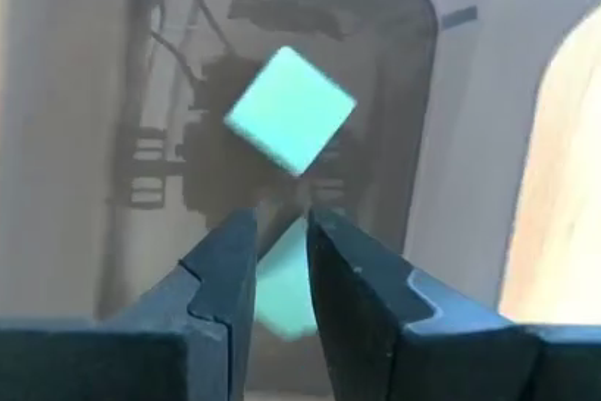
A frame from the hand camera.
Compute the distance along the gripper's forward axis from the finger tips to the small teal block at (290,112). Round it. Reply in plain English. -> Looking down the gripper's axis, the fingertips are behind the small teal block at (290,112) by 6 centimeters.
